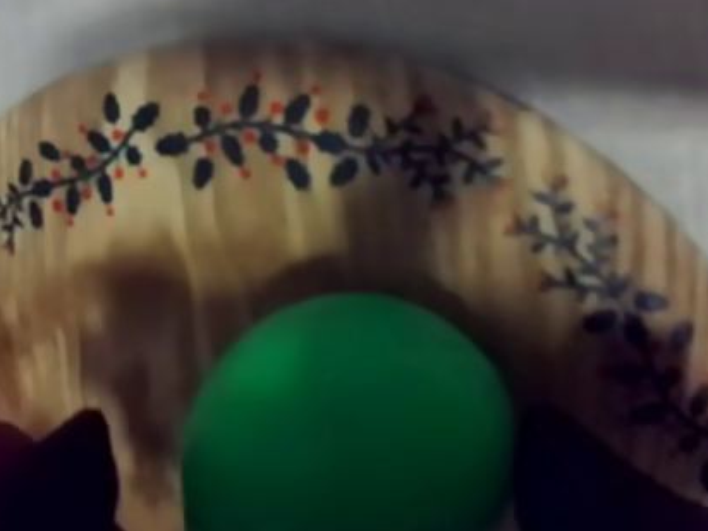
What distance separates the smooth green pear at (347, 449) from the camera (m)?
I'd estimate 0.111 m.
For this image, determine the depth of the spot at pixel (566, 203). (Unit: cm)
I'd estimate 13.0 cm.
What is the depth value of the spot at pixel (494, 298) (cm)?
I'd estimate 14.0 cm.
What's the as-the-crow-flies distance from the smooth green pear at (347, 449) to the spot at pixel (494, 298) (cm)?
Straight line: 4.9 cm.
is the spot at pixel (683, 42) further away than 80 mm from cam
yes
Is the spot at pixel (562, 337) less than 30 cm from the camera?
yes
